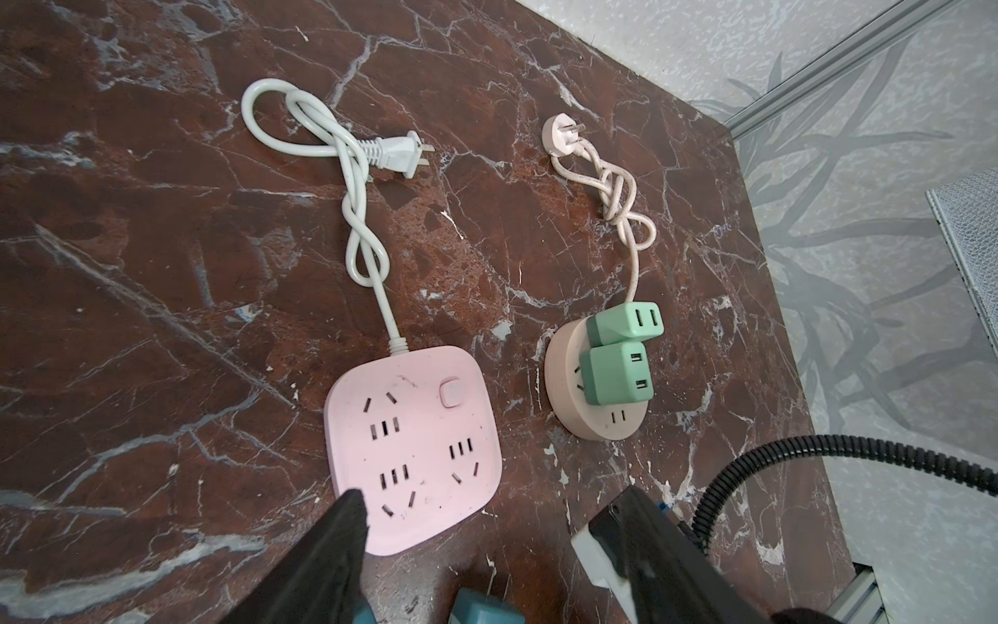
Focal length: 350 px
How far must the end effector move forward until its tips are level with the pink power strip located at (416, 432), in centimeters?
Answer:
9.4 cm
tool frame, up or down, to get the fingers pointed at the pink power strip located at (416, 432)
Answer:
Down
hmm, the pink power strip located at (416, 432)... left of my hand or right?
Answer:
Left
